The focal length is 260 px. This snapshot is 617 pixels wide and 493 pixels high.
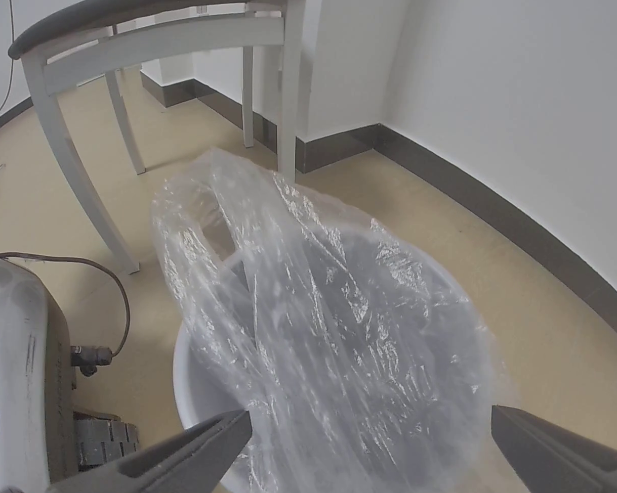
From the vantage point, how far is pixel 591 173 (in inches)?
14.12

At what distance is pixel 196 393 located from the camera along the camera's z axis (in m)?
0.14

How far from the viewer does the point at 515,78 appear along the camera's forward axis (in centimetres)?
41.9

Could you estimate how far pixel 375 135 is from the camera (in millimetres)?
805

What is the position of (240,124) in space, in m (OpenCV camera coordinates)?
(-0.246, -0.425, 0.899)

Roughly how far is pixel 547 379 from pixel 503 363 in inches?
4.55

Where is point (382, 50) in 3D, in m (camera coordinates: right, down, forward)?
(0.166, -0.517, 0.589)

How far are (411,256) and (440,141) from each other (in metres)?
0.59

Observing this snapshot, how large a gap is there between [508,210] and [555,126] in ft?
0.81

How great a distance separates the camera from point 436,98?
0.60m

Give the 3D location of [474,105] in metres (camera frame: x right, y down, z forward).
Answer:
(0.384, -0.361, 0.527)

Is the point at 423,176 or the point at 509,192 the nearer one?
the point at 509,192

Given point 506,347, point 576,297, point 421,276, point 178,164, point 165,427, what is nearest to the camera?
point 421,276

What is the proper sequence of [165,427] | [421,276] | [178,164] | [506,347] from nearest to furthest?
[421,276], [165,427], [506,347], [178,164]

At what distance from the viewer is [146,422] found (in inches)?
12.37

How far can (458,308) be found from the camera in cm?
17.5

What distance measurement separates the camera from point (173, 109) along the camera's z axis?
1.07 metres

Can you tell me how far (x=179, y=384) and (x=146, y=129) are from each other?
1117 millimetres

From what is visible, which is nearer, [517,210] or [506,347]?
[506,347]

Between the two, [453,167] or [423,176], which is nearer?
[453,167]

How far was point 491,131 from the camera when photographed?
0.52 meters

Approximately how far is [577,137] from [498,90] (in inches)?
8.15

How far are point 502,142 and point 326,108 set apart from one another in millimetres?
439
